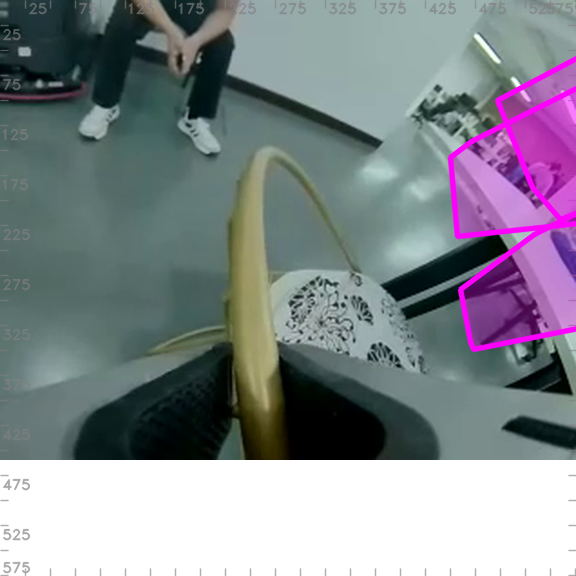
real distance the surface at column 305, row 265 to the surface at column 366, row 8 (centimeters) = 173
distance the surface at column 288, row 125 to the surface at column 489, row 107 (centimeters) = 634
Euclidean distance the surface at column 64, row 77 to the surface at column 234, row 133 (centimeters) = 94
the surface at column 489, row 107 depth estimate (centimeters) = 551
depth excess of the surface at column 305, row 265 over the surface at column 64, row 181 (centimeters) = 40
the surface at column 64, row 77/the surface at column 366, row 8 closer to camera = surface at column 64, row 77
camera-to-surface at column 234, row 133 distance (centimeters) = 149
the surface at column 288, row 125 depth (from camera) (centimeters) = 189
